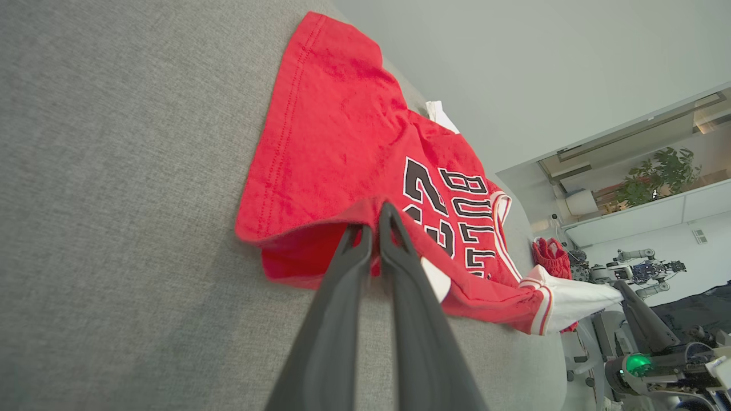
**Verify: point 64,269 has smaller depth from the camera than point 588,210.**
Yes.

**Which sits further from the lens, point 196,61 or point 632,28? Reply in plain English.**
I'd go with point 632,28.

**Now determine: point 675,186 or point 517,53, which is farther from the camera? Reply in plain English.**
That's point 675,186.

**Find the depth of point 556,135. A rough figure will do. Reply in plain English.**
87cm from the camera.

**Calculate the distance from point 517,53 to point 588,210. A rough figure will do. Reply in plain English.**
They're about 433cm apart.

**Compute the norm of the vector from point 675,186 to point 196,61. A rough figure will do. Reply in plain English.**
Somewhere around 519cm.

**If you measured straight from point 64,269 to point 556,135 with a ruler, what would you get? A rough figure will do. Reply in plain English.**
Roughly 108cm.

